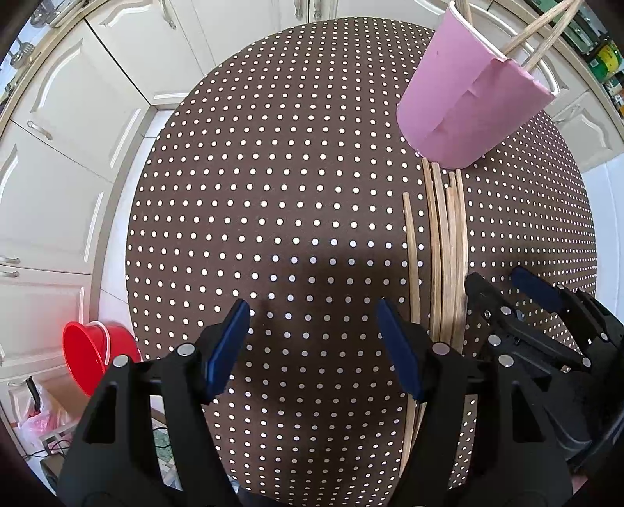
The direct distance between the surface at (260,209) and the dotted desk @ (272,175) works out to 2.4cm.
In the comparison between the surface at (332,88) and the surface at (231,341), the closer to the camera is the surface at (231,341).
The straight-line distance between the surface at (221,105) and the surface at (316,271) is 15.0cm.
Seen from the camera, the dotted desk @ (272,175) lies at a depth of 15.4cm.
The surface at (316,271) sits 14.4cm from the camera.
